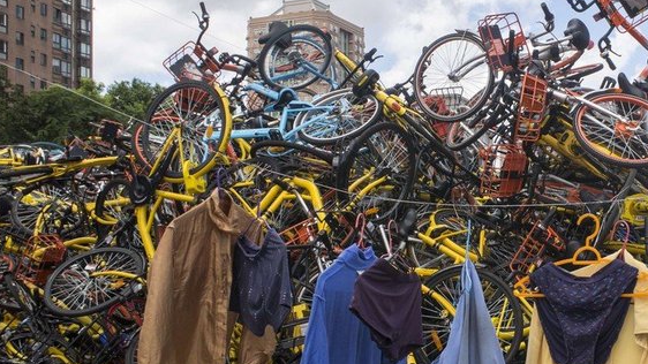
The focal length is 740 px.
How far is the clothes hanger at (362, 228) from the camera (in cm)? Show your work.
Opposite edges: (361, 212), (362, 249)
Actual size ≈ 23.3 cm
Size in pixels = √((362 - 361)² + (249 - 212)²) = 37 px
Distance from the camera = focal length × actual size / size in pixels = 740 × 23.3 / 37 = 466.0 cm
